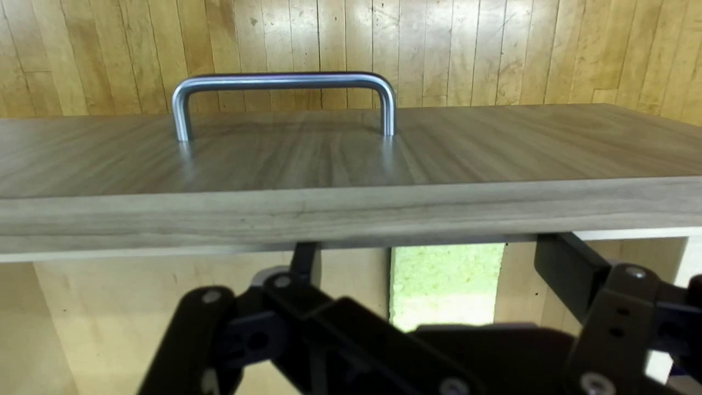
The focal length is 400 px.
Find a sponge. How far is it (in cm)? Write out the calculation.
Pixel: (447, 286)
Edges: (389, 289), (497, 285)
Size in the image = sqrt((497 - 389)**2 + (289 - 285)**2) = 108 px
Physical size ~ 6.8 cm
Depth = focal length * physical size / size in the image = 400 * 6.8 / 108 = 25.2 cm
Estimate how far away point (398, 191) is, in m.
0.140
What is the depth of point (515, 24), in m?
0.879
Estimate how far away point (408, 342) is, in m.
0.081
